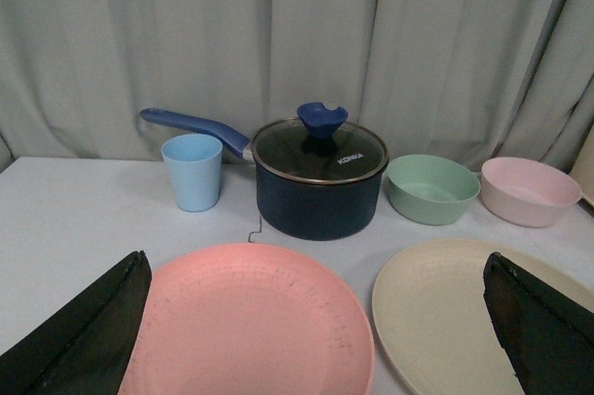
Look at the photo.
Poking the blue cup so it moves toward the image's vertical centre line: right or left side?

left

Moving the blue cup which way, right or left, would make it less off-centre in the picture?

right

